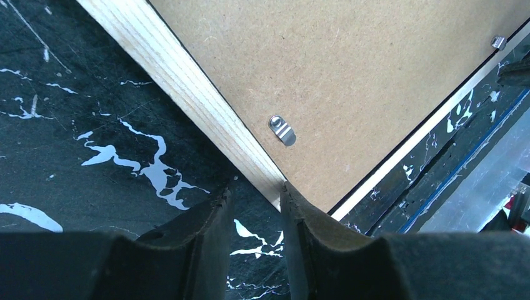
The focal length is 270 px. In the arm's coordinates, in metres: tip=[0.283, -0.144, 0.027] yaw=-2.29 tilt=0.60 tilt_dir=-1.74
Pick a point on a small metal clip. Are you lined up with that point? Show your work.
Small metal clip: at (279, 126)
Where the gripper would land, going straight down: (255, 184)
Error right in the image: about 0.012 m
Error up in the image: about 0.033 m
Image right, in the arm's axes = (cos(yaw), sin(yaw)) = (cos(-2.29), sin(-2.29)) = (-0.659, -0.752)
Image up, in the arm's axes = (-sin(yaw), cos(yaw)) = (0.752, -0.659)
Move = error right * image right + error up * image up = 0.012 * (-0.659, -0.752) + 0.033 * (0.752, -0.659) = (0.017, -0.031) m
Target = tip + move = (0.283, -0.144) + (0.017, -0.031) = (0.300, -0.175) m
Distance to move = sqrt(0.017^2 + (-0.031)^2) = 0.035 m
Lined up (within 0.02 m)? 0.035 >= 0.02, so no
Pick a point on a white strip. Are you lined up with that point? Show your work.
White strip: at (369, 184)
Where the gripper would land, going straight down: (255, 184)
Error right in the image: about 0.094 m
Error up in the image: about -0.035 m
Image right, in the arm's axes = (cos(yaw), sin(yaw)) = (cos(-2.29), sin(-2.29)) = (-0.659, -0.752)
Image up, in the arm's axes = (-sin(yaw), cos(yaw)) = (0.752, -0.659)
Move = error right * image right + error up * image up = 0.094 * (-0.659, -0.752) + (-0.035) * (0.752, -0.659) = (-0.088, -0.048) m
Target = tip + move = (0.283, -0.144) + (-0.088, -0.048) = (0.195, -0.192) m
Distance to move = sqrt((-0.088)^2 + (-0.048)^2) = 0.100 m
Lined up (within 0.02 m)? 0.100 >= 0.02, so no
